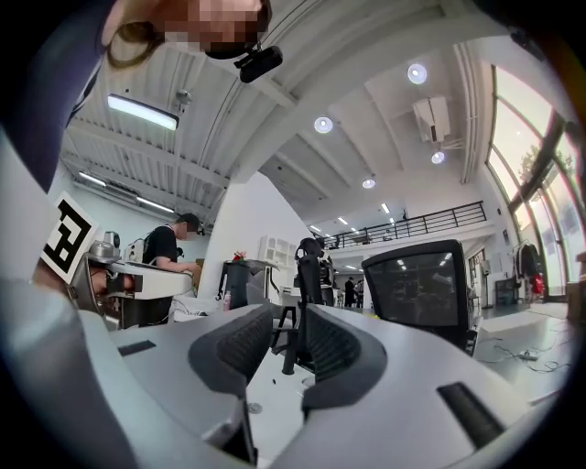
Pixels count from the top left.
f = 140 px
Q1. Q: distance between point (291, 212) and point (289, 310)? Answer in feet.
A1. Taking depth into account, point (291, 212) and point (289, 310) are 10.4 ft apart.

Q2. Which is closest to the camera between point (273, 299) and point (289, 310)?
A2. Of point (273, 299) and point (289, 310), nearest the camera position is point (289, 310).

Q3. Which is at a greater distance from the camera, point (193, 229) or point (291, 212)?
A3. From the camera's viewpoint, the farther of point (193, 229) and point (291, 212) is point (291, 212).

Q4. Please report the distance between the lens and point (202, 147). Answer in feet.
A4. From the lens, point (202, 147) is about 5.6 ft away.

Q5. Report the point-to-point distance between point (384, 147) and point (202, 147). Answer in feet.
A5. Straight-line distance, point (384, 147) to point (202, 147): 18.9 ft.

Q6. What distance separates point (343, 212) from point (273, 299)? Answer in feet.
A6. A straight line from point (343, 212) to point (273, 299) would be 19.0 ft long.

Q7. What's the z-distance of point (343, 212) from the camera? Answer in feet.
A7. Relative to the camera, point (343, 212) sits at a depth of 20.9 ft.

Q8. the depth at point (384, 147)? Answer in feet.
A8. The depth of point (384, 147) is 13.3 ft.

